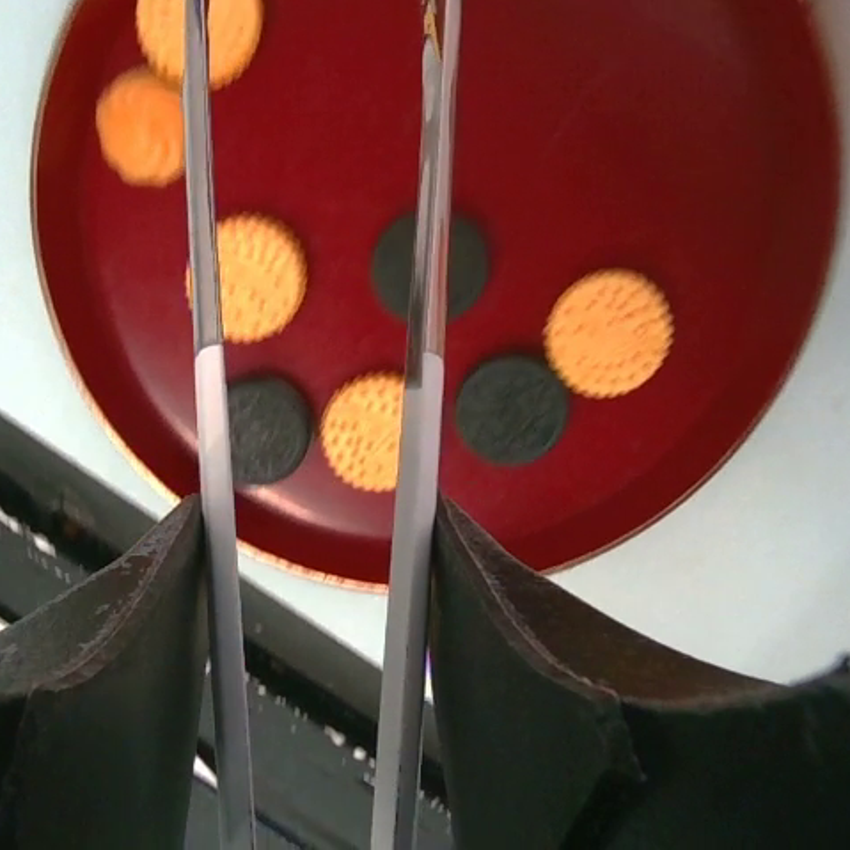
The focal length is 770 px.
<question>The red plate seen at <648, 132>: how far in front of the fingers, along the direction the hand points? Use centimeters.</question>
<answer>18.9</answer>
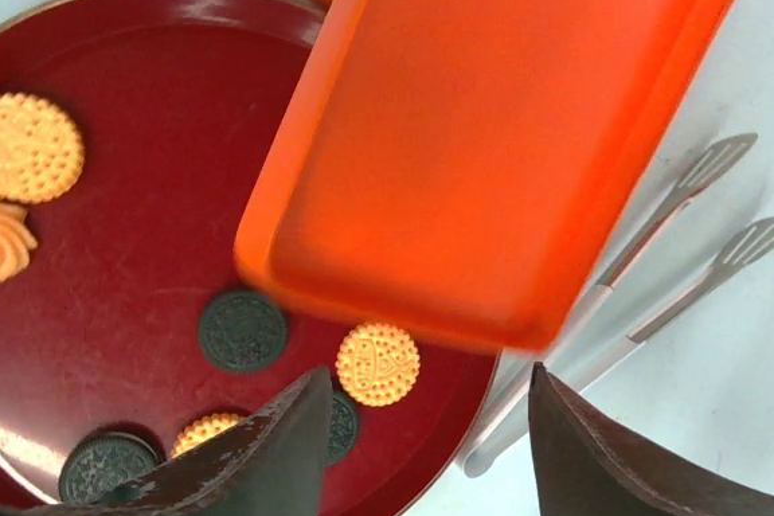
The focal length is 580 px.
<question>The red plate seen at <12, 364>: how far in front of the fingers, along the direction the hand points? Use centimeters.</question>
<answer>7.6</answer>
